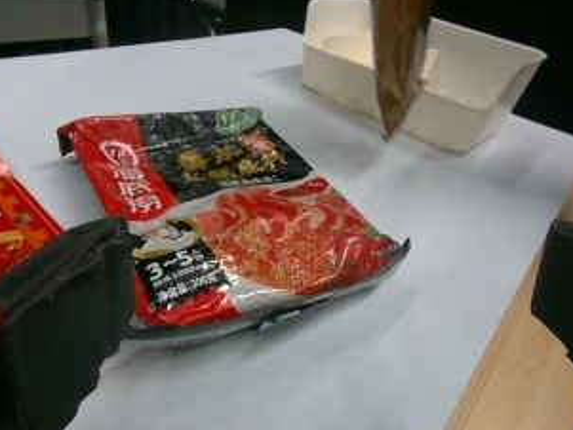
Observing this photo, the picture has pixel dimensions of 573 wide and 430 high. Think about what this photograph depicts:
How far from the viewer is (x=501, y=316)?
0.774 feet

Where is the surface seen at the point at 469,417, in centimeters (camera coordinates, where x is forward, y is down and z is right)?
(19.9, 10.0, 9.0)

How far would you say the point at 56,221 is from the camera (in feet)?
0.72

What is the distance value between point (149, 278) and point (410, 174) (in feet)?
0.84

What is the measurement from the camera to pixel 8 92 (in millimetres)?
366

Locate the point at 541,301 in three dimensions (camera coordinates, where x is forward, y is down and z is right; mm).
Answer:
(86, 18, 54)

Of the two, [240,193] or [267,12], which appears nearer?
[240,193]

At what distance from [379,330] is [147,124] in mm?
210

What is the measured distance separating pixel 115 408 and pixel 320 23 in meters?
0.45

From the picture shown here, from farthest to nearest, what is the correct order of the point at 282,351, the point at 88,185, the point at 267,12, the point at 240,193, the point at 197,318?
1. the point at 267,12
2. the point at 88,185
3. the point at 240,193
4. the point at 282,351
5. the point at 197,318

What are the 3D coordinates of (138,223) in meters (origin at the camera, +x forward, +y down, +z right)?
(0.211, 0.004, -0.075)

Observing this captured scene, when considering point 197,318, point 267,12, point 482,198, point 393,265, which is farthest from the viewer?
point 267,12

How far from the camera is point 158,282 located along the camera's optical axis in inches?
6.73

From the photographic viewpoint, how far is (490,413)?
203 mm

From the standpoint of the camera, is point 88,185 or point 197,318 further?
point 88,185

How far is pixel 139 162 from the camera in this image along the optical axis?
0.916 ft

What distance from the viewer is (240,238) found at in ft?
0.64

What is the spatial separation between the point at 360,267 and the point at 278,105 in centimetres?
27.5

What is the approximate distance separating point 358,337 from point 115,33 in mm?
2483

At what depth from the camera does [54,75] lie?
0.41 m

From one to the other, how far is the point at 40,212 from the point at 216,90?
0.856 feet

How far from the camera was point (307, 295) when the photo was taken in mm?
187
